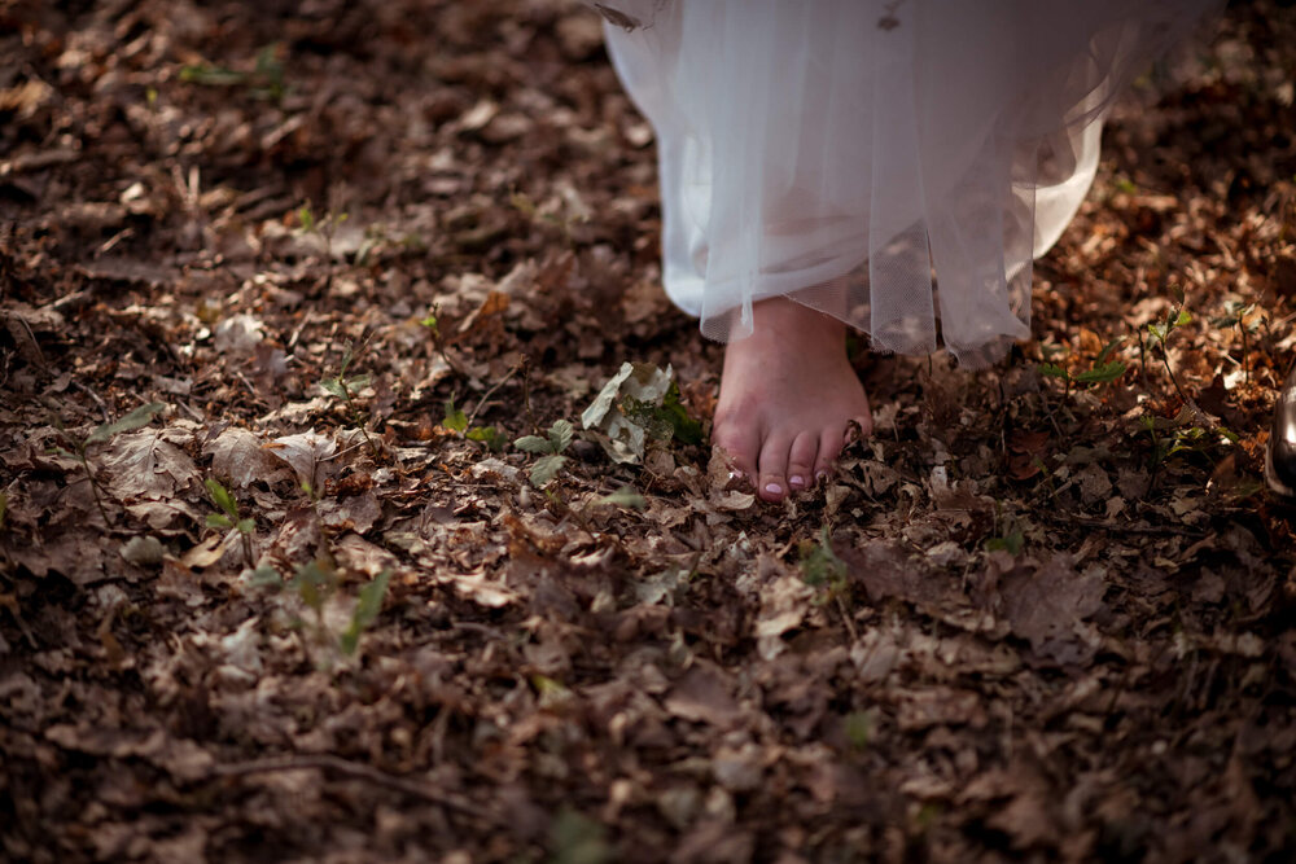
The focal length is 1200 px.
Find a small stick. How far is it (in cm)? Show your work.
Location: (349, 772)
Endpoints: (214, 767), (481, 811)
Size in the image = √((481 - 214)² + (811 - 767)²) = 271 px
True size ≈ 14.4 cm
Depth = focal length · true size / size in the image = 1200 · 14.4 / 271 = 63.8 cm
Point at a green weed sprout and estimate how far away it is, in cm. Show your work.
Location: (103, 437)
Endpoints: (82, 469), (150, 402)
Size in the image = √((150 - 82)² + (469 - 402)²) = 95 px
True size ≈ 6.1 cm
Depth = focal length · true size / size in the image = 1200 · 6.1 / 95 = 77.1 cm
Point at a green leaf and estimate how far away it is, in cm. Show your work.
Location: (366, 610)
Endpoints: (344, 652), (389, 568)
Size in the image = √((389 - 344)² + (652 - 568)²) = 95 px
True size ≈ 5.4 cm
Depth = focal length · true size / size in the image = 1200 · 5.4 / 95 = 68.2 cm
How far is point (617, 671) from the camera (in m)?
0.70
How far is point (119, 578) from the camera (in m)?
0.75
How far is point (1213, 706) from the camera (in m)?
0.69
